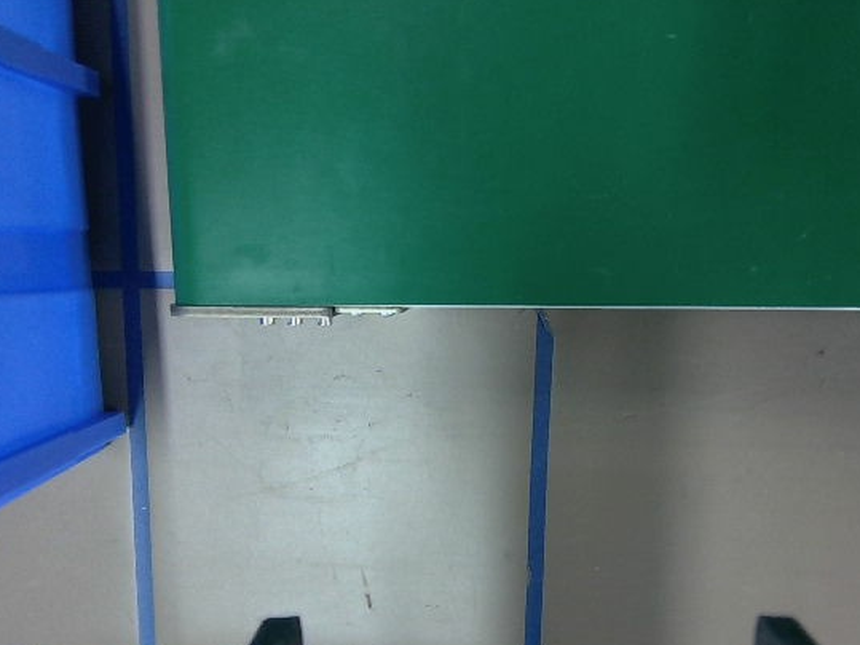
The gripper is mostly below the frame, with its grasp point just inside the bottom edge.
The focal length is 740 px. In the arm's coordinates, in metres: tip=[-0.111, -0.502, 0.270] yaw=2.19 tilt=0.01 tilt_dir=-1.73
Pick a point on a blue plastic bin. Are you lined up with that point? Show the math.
Blue plastic bin: at (35, 419)
Where the gripper would land: (505, 411)
Gap right in the image: about -0.233 m
Gap up in the image: about 0.014 m
Image right, in the arm's axes = (cos(yaw), sin(yaw)) = (cos(2.19), sin(2.19)) = (-0.580, 0.814)
Image up, in the arm's axes = (-sin(yaw), cos(yaw)) = (-0.814, -0.580)
Move = gap right * image right + gap up * image up = -0.233 * (-0.580, 0.814) + 0.014 * (-0.814, -0.580) = (0.124, -0.198) m
Goal = tip + move = (-0.111, -0.502) + (0.124, -0.198) = (0.013, -0.700) m
Length of the move = sqrt(0.124^2 + (-0.198)^2) = 0.234 m
Lined up (within 0.02 m)? 0.234 >= 0.02, so no
